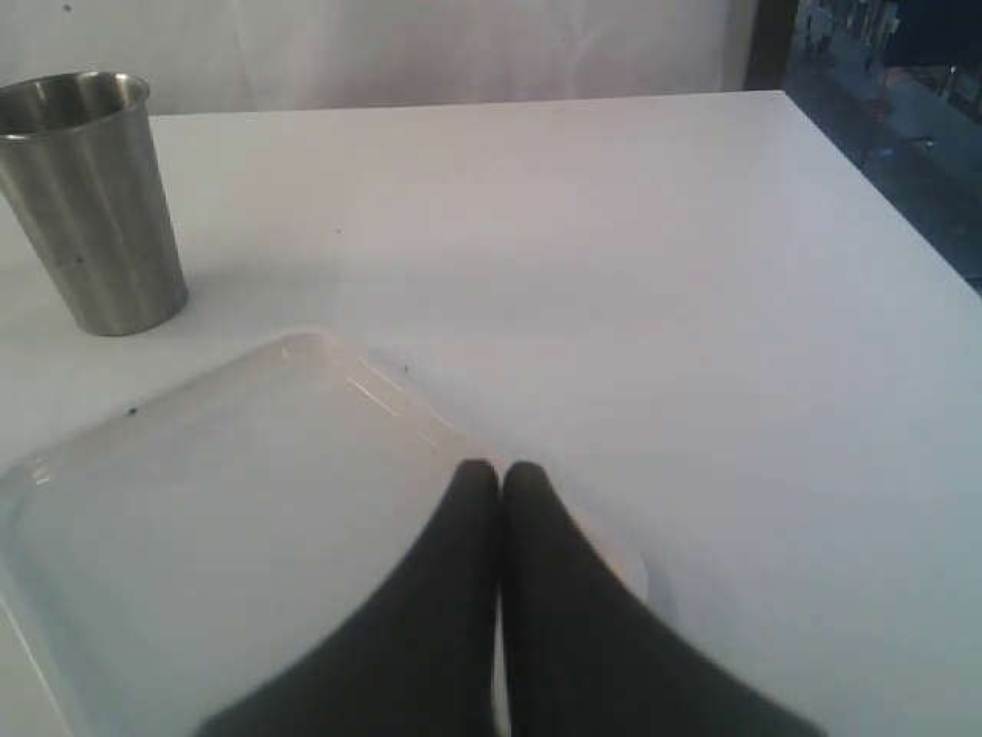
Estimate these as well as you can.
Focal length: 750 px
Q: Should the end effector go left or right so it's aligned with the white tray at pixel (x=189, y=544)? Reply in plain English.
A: Left, no doubt.
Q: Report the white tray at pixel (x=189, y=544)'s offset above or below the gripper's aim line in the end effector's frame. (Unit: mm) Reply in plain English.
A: It's 115 millimetres down in the gripper's frame.
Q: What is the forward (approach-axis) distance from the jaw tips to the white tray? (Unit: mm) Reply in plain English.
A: I'd say 162 millimetres.
